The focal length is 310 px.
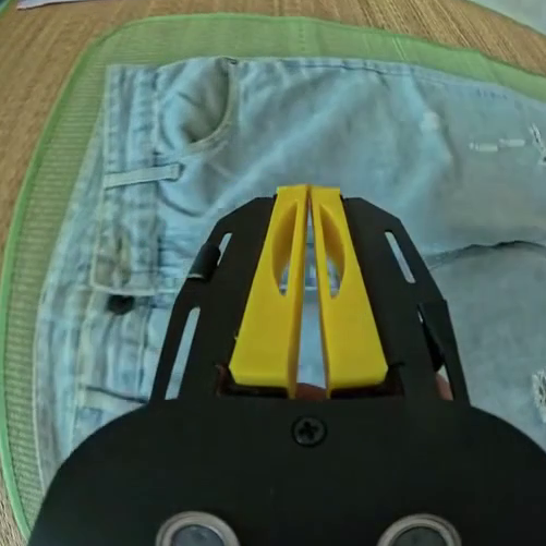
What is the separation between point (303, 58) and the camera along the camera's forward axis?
374 millimetres

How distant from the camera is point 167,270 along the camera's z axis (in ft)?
0.93

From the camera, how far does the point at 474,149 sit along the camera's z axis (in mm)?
377

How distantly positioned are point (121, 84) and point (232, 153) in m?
0.19

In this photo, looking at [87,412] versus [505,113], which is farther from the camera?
[505,113]

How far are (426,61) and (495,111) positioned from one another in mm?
164

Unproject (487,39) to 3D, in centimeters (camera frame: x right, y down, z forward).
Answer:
(55.5, -57.9, 50.7)

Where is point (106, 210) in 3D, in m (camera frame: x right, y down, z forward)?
(-0.176, -0.057, 0.296)

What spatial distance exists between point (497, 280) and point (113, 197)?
1.511 feet

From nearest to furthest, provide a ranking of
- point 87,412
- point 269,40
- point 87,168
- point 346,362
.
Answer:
point 346,362, point 87,412, point 87,168, point 269,40

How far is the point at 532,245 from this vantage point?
1.119ft

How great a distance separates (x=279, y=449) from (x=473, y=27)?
0.95 metres

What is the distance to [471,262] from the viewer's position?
0.33 m

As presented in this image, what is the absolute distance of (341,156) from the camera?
0.34 meters

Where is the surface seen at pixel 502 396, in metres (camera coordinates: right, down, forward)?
(0.257, 0.161, 0.287)

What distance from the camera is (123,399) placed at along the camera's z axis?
0.794ft

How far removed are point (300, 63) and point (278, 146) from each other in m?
0.16

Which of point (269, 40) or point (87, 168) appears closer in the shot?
point (87, 168)

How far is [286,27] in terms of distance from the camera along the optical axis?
0.41m

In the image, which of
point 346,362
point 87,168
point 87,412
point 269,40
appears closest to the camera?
point 346,362

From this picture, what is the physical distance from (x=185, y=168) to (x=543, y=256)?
49.3cm

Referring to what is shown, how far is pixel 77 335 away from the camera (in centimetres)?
26.1

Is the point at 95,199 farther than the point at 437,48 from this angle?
No
